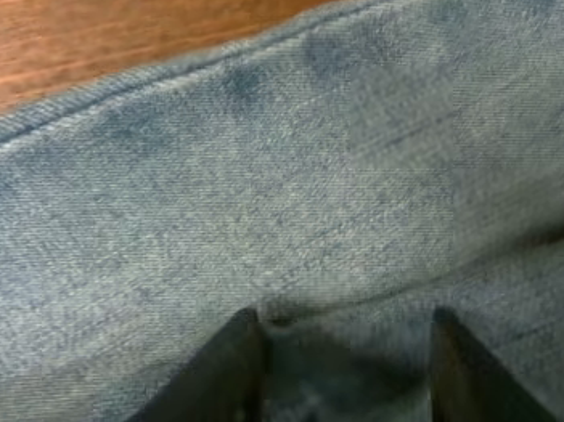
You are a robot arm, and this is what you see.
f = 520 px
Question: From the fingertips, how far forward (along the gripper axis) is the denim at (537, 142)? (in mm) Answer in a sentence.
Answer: The fingertips would come level with the denim at (537, 142) after a forward move of 33 mm.

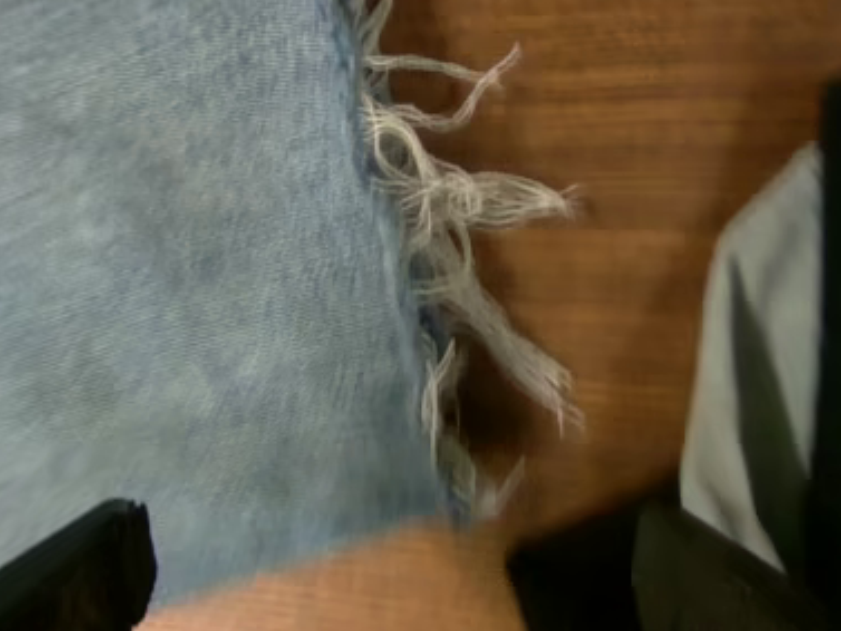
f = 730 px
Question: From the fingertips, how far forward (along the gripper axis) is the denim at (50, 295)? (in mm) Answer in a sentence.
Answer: The fingertips would come level with the denim at (50, 295) after a forward move of 56 mm.

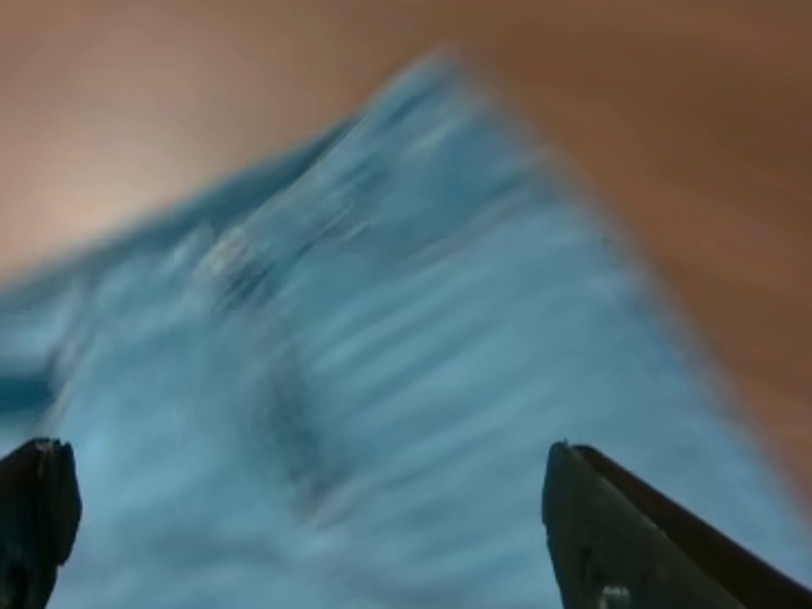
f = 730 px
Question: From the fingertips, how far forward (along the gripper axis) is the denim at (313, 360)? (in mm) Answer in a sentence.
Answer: The fingertips would come level with the denim at (313, 360) after a forward move of 270 mm.

